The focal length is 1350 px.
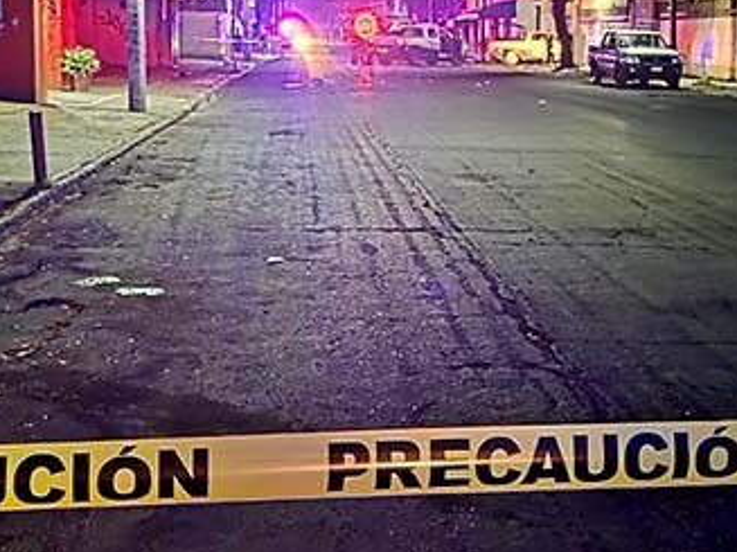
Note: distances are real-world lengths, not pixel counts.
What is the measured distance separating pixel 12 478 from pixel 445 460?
1.54 m

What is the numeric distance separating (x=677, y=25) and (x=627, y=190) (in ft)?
130

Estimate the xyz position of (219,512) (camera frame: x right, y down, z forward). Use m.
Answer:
(-0.55, 0.87, 5.09)

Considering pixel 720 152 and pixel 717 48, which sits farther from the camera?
pixel 717 48

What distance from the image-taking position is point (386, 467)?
464cm

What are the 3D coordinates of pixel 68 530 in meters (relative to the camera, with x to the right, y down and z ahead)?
(-1.07, 0.91, 4.93)

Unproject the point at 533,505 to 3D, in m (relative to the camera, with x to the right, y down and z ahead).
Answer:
(0.62, 0.87, 5.17)

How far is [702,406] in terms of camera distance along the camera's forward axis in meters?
6.33

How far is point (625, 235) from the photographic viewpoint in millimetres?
11693

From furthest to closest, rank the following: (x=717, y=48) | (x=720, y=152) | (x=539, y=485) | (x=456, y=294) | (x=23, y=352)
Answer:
(x=717, y=48) → (x=720, y=152) → (x=456, y=294) → (x=23, y=352) → (x=539, y=485)

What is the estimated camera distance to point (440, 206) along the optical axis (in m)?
13.8

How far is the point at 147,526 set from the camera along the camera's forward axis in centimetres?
496

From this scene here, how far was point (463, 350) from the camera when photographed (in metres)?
7.49

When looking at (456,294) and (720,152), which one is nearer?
(456,294)

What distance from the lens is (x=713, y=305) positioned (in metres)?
8.71

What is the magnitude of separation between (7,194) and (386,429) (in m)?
9.62

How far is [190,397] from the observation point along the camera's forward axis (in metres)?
6.59

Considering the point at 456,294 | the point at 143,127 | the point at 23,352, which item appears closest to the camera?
the point at 23,352

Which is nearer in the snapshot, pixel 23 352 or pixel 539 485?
pixel 539 485

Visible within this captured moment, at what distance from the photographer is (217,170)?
1741cm

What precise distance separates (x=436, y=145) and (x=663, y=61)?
2173cm

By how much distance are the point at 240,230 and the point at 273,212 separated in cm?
124

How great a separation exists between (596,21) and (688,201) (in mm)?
56404
